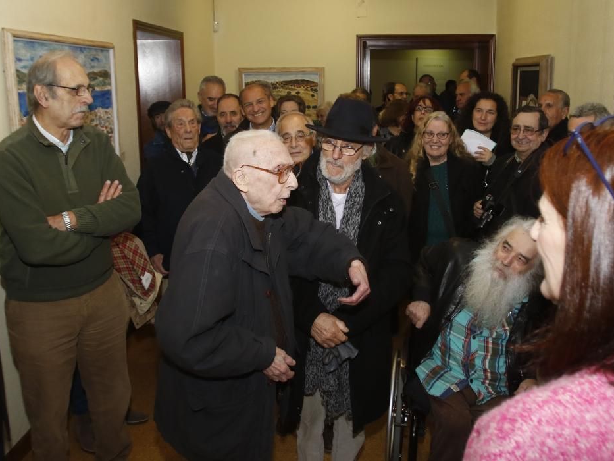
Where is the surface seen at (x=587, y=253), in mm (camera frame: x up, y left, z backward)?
(-36, -435, -884)

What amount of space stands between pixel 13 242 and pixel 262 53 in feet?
21.3

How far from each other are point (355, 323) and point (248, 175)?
3.14 feet

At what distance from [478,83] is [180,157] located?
5249mm

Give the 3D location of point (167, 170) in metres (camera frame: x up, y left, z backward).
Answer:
(0.43, 1.01, -4.15)

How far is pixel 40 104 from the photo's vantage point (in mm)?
2619

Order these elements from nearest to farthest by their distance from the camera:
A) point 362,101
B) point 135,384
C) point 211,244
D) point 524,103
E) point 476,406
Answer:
point 211,244 < point 476,406 < point 362,101 < point 135,384 < point 524,103

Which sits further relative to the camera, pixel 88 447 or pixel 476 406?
pixel 88 447

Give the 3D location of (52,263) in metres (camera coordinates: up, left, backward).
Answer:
(-0.14, 1.12, -2.52)

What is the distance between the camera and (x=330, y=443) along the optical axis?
349cm

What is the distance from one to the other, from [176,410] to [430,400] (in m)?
1.19

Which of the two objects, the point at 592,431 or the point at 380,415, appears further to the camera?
the point at 380,415

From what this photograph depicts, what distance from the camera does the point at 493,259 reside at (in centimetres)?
261

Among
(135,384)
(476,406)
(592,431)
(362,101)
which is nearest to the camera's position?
(592,431)

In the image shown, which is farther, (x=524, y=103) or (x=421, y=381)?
(x=524, y=103)

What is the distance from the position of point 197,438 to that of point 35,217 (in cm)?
118

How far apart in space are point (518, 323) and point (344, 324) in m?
0.76

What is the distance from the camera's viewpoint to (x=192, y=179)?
419 centimetres

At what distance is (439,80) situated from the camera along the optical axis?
44.0 feet

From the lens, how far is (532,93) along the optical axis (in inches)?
260

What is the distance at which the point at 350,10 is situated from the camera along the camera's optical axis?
8.36 m

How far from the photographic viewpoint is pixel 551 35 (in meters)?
6.07

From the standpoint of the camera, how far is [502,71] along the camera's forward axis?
812cm
